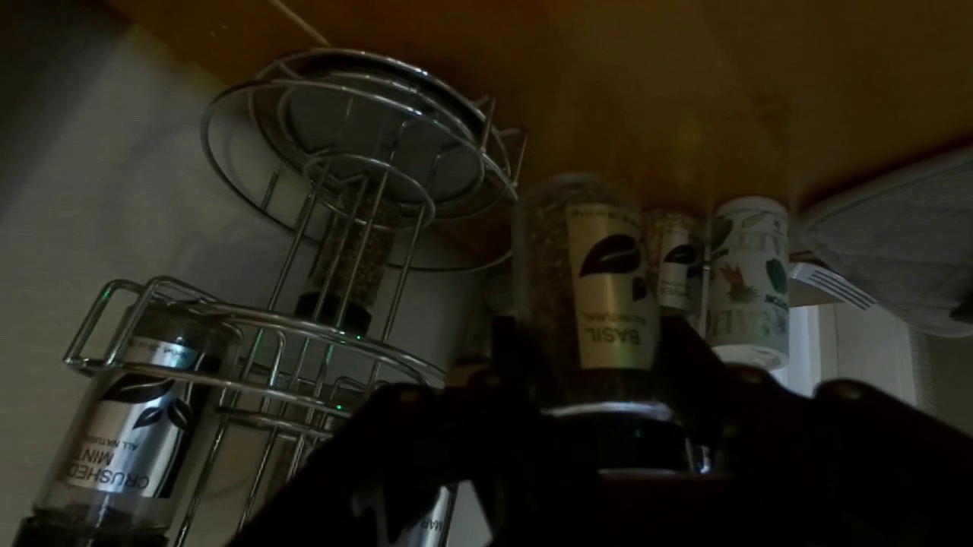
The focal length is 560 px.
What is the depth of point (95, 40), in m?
0.295
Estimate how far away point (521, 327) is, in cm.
15.5
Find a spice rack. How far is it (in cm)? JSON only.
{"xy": [380, 88], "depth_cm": 27.1}
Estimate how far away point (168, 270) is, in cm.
32.1
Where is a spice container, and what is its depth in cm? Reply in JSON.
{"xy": [582, 298], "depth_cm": 14.6}
